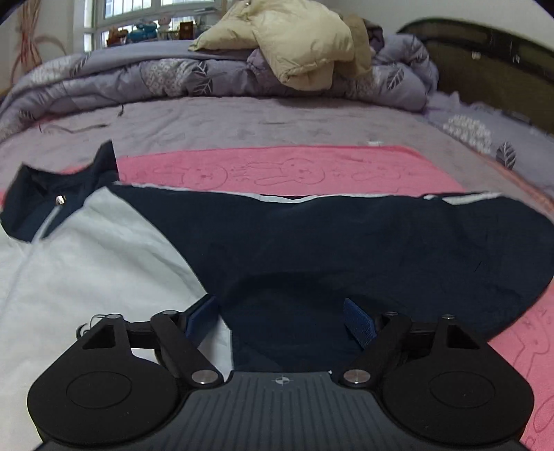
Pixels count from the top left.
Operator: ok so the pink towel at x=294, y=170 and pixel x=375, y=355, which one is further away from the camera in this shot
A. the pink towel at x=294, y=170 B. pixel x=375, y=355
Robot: A. the pink towel at x=294, y=170
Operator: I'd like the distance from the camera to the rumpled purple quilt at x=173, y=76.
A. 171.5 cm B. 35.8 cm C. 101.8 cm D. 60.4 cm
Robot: D. 60.4 cm
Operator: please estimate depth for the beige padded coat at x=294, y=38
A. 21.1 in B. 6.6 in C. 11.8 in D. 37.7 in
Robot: A. 21.1 in
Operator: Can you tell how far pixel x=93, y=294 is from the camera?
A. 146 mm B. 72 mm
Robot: A. 146 mm
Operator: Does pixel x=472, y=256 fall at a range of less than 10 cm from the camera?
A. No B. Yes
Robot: A. No
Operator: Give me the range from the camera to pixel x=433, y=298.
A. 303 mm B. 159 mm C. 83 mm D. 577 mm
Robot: B. 159 mm
